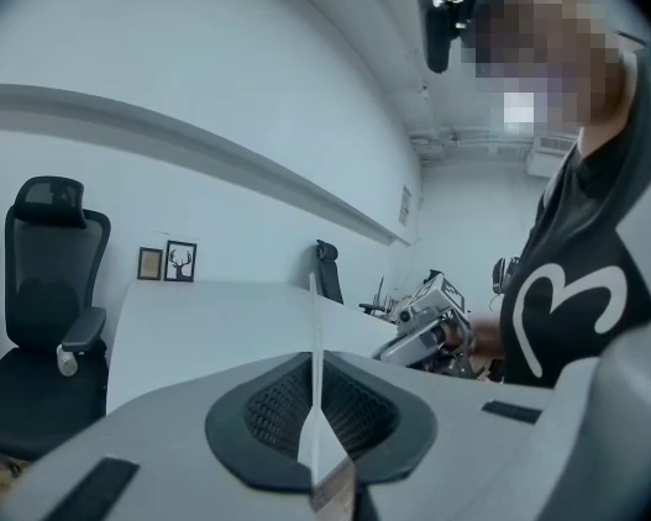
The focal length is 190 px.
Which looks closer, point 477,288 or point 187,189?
point 187,189

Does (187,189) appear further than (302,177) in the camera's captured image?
No

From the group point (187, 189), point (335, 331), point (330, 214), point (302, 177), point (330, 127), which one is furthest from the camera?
point (330, 214)

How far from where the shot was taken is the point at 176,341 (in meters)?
0.346

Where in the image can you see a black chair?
[46, 314]

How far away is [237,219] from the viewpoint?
0.926 meters

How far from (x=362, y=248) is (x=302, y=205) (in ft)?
3.018

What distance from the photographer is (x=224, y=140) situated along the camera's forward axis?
0.685 m

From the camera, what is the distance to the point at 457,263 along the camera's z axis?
246.5 cm

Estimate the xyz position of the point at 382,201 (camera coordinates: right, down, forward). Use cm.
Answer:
(58.4, -60.4, 184.7)

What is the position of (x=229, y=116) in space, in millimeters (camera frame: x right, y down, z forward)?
(-420, -651, 659)

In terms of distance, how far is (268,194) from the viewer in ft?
3.402

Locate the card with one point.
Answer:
[314, 351]

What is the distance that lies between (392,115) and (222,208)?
218.5 centimetres

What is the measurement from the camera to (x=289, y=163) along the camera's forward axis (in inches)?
37.43

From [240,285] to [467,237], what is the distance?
2.993 m

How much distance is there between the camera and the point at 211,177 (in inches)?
30.71

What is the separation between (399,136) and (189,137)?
2.309 metres

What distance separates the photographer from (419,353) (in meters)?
0.191
